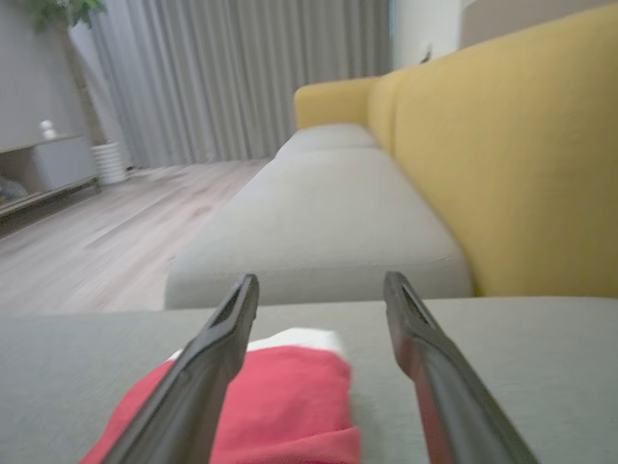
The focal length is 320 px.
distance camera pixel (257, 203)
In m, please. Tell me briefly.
0.78 meters.
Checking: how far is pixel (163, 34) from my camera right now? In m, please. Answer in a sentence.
I'd say 3.20 meters.
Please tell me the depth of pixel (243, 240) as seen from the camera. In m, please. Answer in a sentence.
That's 0.61 meters.
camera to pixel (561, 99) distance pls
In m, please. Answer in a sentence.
That's 0.38 meters.
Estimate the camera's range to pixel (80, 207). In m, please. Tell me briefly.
Depth: 2.36 meters.
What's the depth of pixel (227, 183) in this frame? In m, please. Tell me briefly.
Around 2.63 meters.
